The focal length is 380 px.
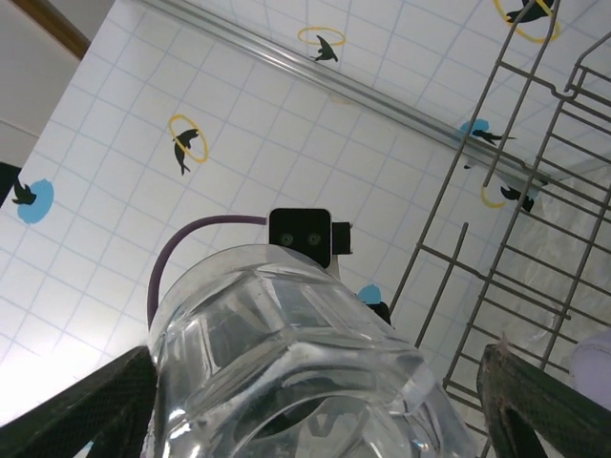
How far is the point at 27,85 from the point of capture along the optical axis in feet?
5.83

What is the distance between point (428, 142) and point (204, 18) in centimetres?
52.1

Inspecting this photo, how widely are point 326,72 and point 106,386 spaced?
2.486 feet

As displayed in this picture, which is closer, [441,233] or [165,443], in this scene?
[165,443]

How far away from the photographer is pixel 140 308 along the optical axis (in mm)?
741

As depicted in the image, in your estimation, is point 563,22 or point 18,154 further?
point 18,154

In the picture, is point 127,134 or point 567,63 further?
point 127,134

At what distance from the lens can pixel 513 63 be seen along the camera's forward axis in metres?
0.50

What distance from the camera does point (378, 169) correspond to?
2.491 feet

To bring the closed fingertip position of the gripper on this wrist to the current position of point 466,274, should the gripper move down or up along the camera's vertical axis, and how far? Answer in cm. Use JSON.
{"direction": "down", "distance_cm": 5.5}

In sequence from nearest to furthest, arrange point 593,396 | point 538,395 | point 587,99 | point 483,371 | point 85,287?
point 538,395
point 483,371
point 593,396
point 587,99
point 85,287

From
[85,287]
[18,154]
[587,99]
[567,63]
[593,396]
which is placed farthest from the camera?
[18,154]

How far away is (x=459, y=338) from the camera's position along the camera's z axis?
0.73 meters

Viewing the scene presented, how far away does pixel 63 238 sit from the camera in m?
0.75

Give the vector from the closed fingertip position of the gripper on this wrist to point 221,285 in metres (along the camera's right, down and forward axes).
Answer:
(-0.027, -0.018, 0.013)

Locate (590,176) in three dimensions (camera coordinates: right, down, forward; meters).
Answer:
(0.432, -0.082, 0.567)

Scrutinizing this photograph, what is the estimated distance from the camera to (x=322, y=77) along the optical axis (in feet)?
2.44

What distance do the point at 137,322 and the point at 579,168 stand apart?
2.810 ft

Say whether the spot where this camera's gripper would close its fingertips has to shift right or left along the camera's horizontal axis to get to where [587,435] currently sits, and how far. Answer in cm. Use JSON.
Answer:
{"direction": "right", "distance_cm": 4.2}

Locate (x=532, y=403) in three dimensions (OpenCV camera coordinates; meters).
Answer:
(0.043, 0.034, 0.072)

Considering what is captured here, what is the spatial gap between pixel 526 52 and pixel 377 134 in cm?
32.4

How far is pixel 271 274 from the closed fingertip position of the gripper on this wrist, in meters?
0.03

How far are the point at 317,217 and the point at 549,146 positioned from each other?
583 mm

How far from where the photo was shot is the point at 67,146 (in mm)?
762

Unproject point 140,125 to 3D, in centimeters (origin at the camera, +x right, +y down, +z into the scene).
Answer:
(-34.7, -21.4, 76.5)

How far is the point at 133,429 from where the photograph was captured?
84mm

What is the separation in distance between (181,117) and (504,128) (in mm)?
619
